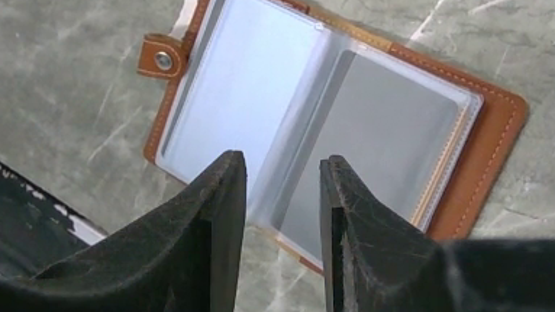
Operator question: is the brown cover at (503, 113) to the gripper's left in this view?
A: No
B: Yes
A
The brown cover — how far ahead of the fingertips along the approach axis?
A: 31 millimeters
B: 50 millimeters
B
